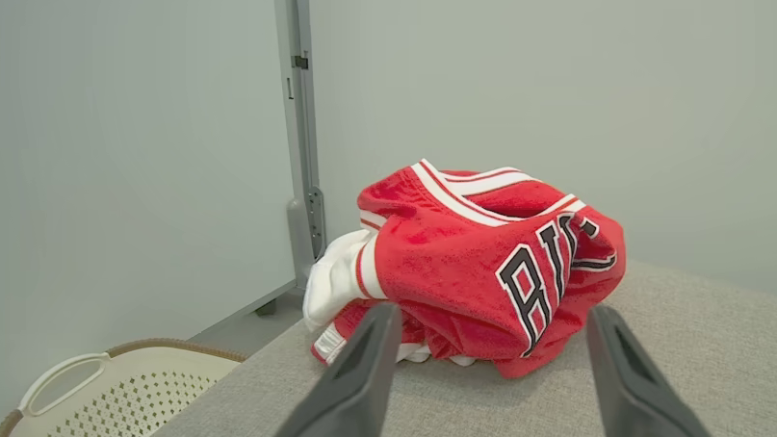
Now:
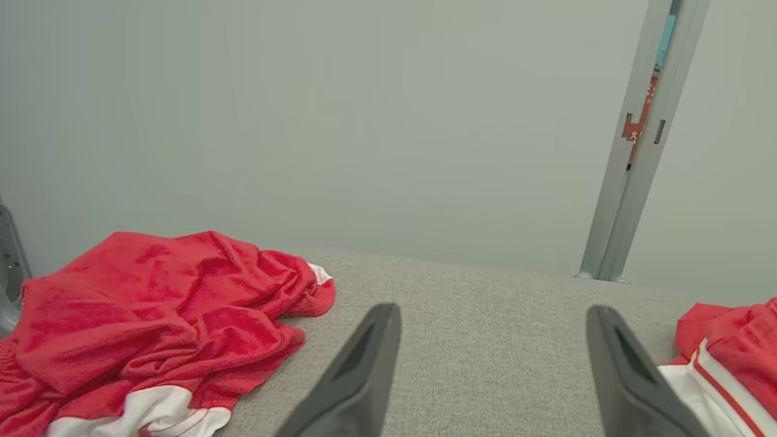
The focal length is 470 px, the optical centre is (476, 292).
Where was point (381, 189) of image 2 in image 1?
[612, 202]
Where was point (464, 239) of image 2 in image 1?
[684, 256]
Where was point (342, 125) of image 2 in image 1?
[588, 143]
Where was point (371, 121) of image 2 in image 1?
[614, 141]
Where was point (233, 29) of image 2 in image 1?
[512, 61]
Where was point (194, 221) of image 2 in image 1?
hidden
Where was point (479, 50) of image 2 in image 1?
[733, 79]
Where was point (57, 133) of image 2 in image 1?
[365, 139]
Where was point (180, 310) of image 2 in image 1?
hidden
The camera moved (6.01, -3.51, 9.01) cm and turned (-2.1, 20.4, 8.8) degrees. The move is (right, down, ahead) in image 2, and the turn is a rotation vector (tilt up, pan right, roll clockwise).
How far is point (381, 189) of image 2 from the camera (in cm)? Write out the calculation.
In image 1: (612, 202)
Lens distortion: small
Corrected for the turn = (612, 202) rotated by (2.1, -20.4, -8.8) degrees = (426, 180)
Parallax in x = 426 - 381 = 45 px
Pixels from centre = 426 - 476 = -50 px
Depth = (focal length * move right - pixels from centre * move ahead) / parallax = (470 * 6.01 - (-50) * 9.01) / 45 = (2824.7 - (-450.5)) / 45 = 3275.2 / 45 = 72.8 cm
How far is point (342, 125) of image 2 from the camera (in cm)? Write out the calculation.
In image 1: (588, 143)
Lens distortion: small
Corrected for the turn = (588, 143) rotated by (2.1, -20.4, -8.8) degrees = (394, 123)
Parallax in x = 394 - 342 = 52 px
Pixels from centre = 394 - 476 = -82 px
Depth = (focal length * move right - pixels from centre * move ahead) / parallax = (470 * 6.01 - (-82) * 9.01) / 52 = (2824.7 - (-738.82)) / 52 = 3563.52 / 52 = 68.5 cm
